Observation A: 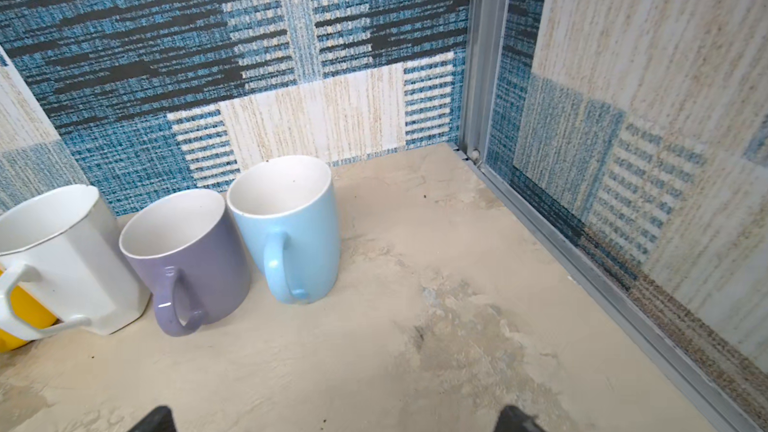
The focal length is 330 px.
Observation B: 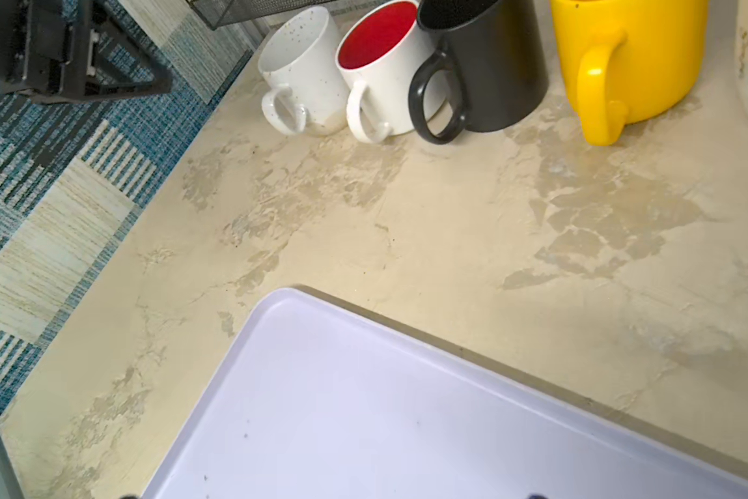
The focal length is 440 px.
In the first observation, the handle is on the left.
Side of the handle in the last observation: right.
